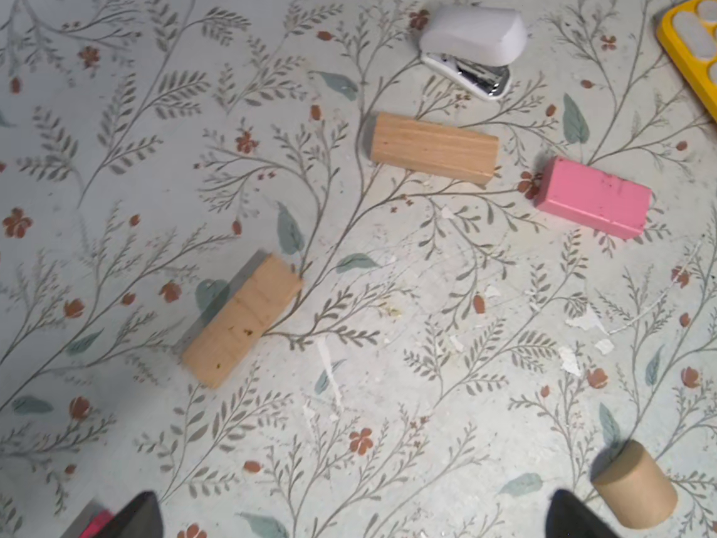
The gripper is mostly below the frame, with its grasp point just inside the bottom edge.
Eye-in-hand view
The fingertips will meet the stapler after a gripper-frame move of 3 in right, 4 in up and 8 in forward.
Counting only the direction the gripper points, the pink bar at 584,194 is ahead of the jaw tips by 7 in.
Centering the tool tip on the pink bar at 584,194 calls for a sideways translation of 6 in right.
